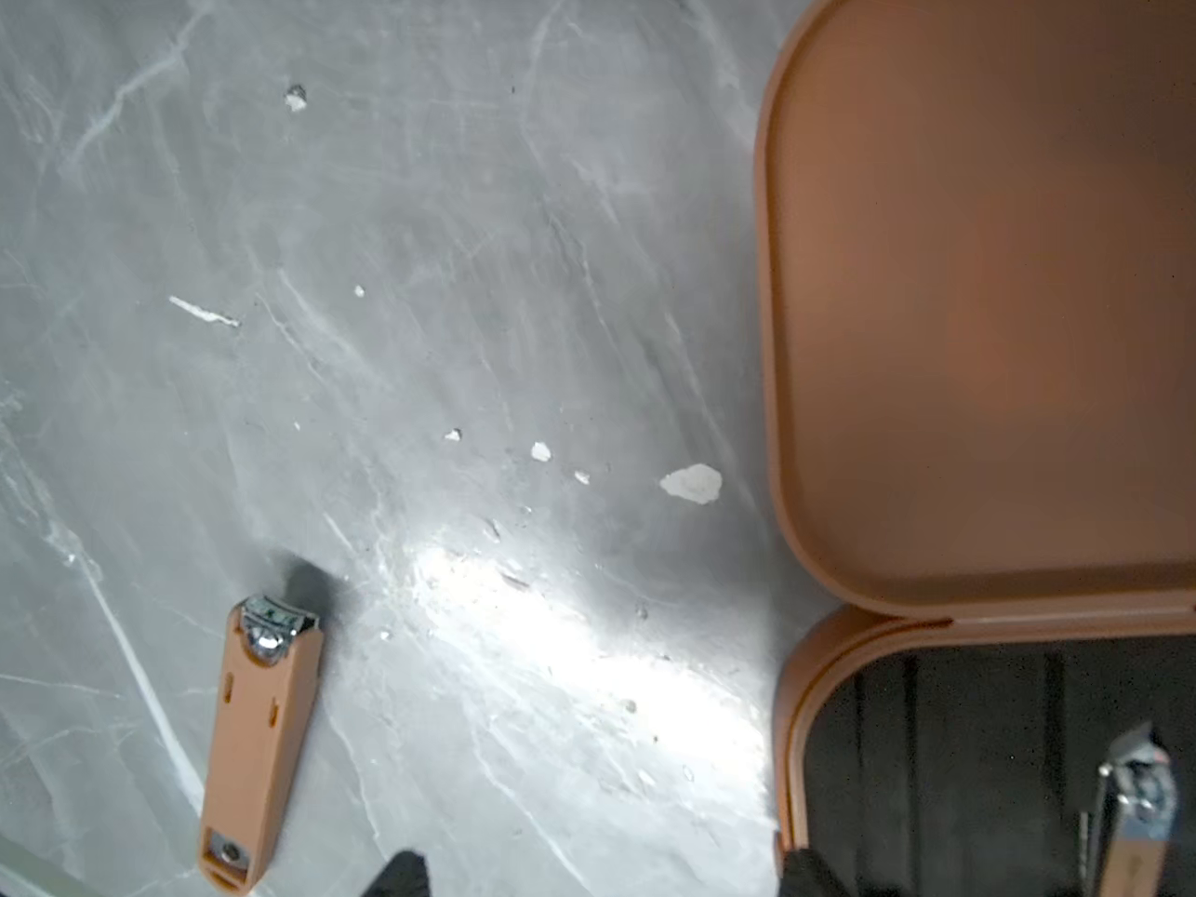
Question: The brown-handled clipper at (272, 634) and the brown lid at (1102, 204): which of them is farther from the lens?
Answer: The brown-handled clipper

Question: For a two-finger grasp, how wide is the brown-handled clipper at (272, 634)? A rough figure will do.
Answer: About 2 cm

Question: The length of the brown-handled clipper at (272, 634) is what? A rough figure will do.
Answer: About 8 cm

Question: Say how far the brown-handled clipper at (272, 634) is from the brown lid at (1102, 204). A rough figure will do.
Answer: About 19 cm

